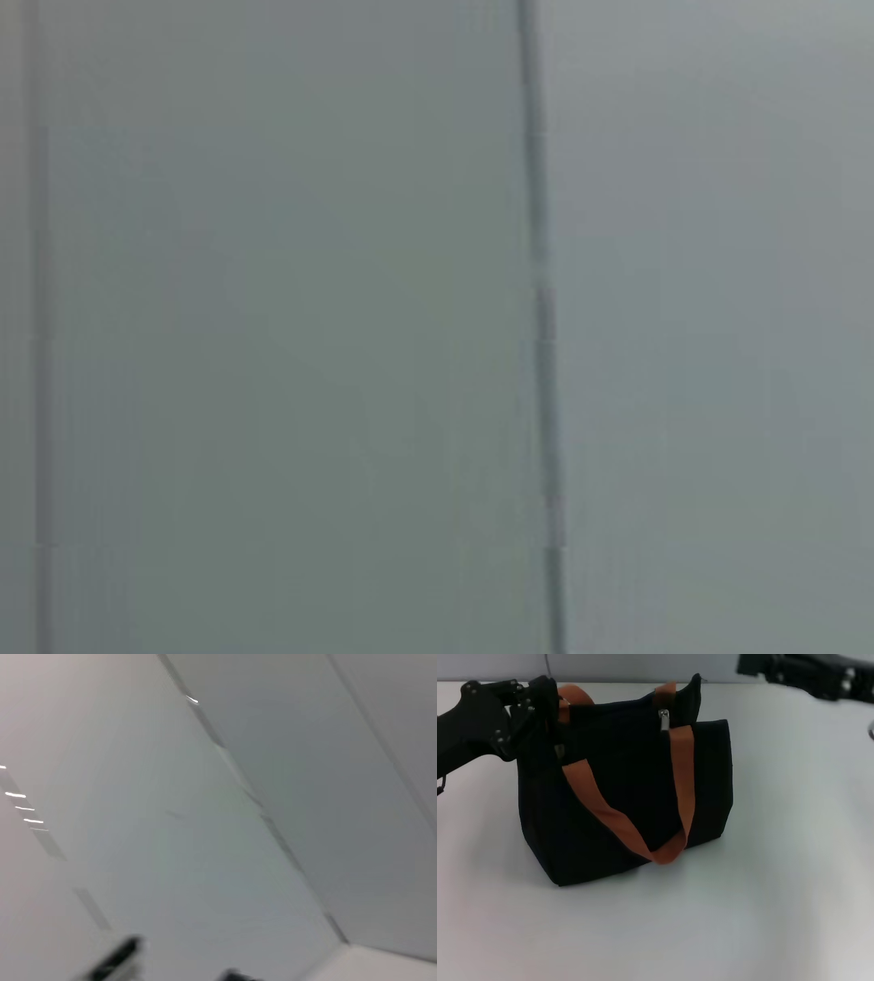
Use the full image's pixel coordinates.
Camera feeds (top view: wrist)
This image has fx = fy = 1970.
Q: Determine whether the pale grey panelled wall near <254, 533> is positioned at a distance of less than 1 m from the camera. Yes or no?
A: Yes
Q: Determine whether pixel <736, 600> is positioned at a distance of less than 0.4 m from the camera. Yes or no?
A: No
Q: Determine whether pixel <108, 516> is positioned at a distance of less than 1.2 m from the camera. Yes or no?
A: Yes
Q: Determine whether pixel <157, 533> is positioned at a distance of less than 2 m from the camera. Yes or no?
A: Yes
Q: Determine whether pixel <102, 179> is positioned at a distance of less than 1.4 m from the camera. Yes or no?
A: Yes
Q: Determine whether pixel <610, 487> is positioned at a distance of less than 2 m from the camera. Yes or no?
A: Yes
